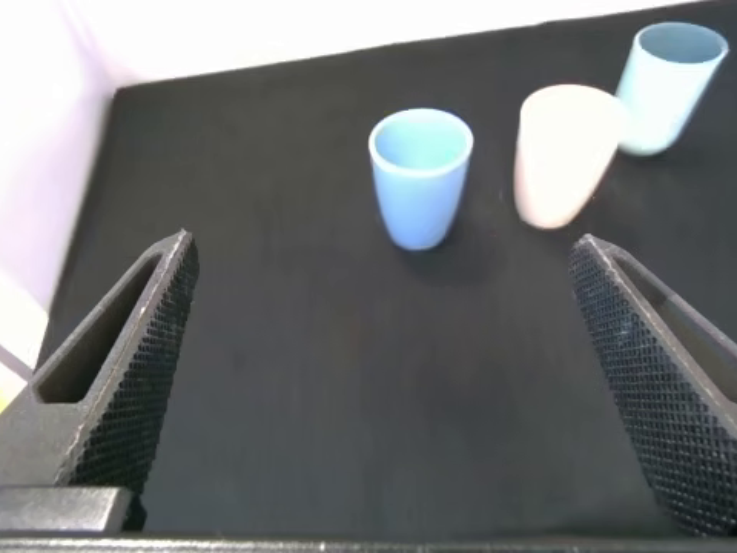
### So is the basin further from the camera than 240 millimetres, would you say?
Not visible.

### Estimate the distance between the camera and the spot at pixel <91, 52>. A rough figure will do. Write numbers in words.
Six hundred twenty-eight millimetres.

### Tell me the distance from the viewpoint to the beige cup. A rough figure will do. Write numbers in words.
Three hundred ninety-five millimetres.

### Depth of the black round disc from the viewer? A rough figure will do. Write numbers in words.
No black round disc in this image.

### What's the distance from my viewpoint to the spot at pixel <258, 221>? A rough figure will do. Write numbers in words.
Four hundred eighty-eight millimetres.

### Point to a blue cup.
<419, 175>

